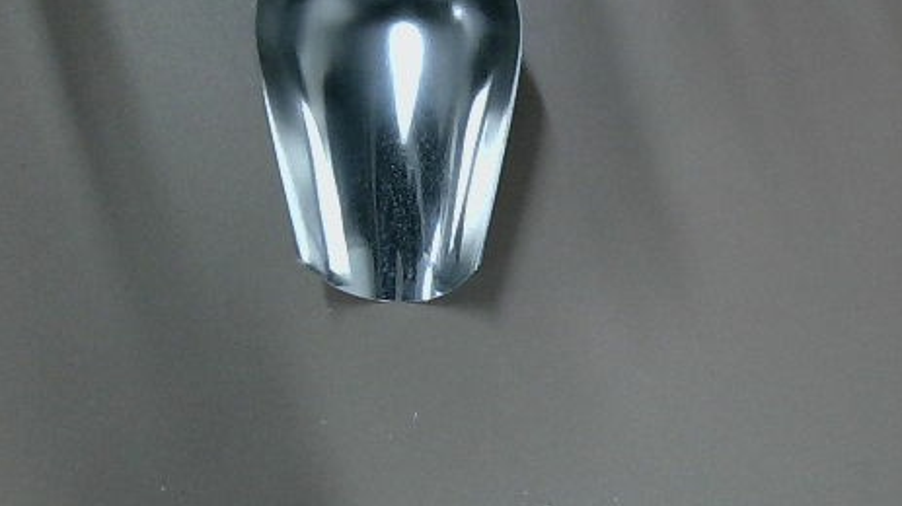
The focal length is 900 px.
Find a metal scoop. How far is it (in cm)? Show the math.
Position in the image: (394, 104)
Endpoints: (263, 85), (517, 85)
Apparent size = 517 - 263 = 254 px
Physical size: about 9.1 cm
Depth = focal length * physical size / apparent size = 900 * 9.1 / 254 = 32.2 cm
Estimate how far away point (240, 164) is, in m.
0.356
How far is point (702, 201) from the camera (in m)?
0.367
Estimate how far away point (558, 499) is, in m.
0.360
